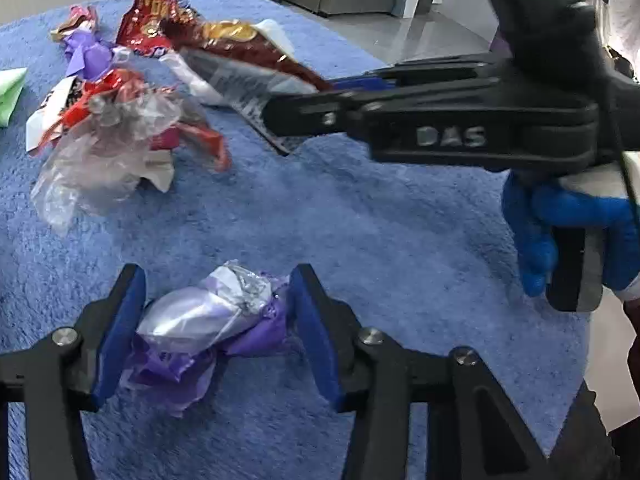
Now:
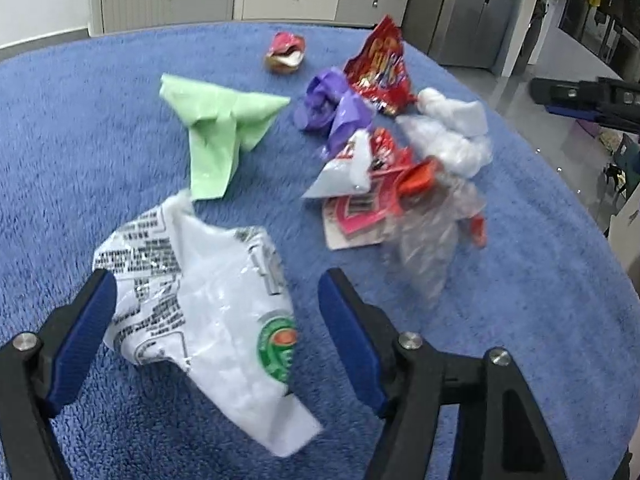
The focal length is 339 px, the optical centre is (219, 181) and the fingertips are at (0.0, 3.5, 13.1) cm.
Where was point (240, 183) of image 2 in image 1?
out of view
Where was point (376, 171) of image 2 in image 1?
[64, 113]
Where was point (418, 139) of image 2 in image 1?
[183, 72]
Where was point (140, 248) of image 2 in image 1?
out of view
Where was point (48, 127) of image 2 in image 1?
out of view
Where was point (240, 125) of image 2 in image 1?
out of view
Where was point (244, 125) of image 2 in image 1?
out of view
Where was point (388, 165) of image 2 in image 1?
[75, 104]
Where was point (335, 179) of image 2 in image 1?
[34, 130]
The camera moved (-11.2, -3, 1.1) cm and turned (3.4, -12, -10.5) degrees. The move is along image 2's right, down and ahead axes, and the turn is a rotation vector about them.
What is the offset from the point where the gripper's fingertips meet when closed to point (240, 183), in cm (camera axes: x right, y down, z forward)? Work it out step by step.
In image 1: out of view, so can't triangulate
Depth: about 20.1 cm
Right of the camera = (x - centre x) * depth / focal length = (240 - 219) * 20.1 / 339 = 1.2 cm
Down from the camera = (y - centre y) * depth / focal length = (183 - 181) * 20.1 / 339 = 0.1 cm
Offset = (right, down, depth) - fingertips = (1.2, 0.1, 20.1) - (0.0, 3.5, 13.1) = (1.2, -3.4, 7.0) cm
Between the fingers? no
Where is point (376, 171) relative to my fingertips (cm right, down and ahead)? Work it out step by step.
In image 1: (64, 113)
Lens distortion: too large to triangulate
Depth: about 16.6 cm
Right of the camera: about 8.4 cm
Down from the camera: about -0.5 cm
Offset = (right, down, depth) - fingertips = (8.4, -0.5, 16.6) - (0.0, 3.5, 13.1) = (8.4, -4.0, 3.5) cm
Between the fingers? no
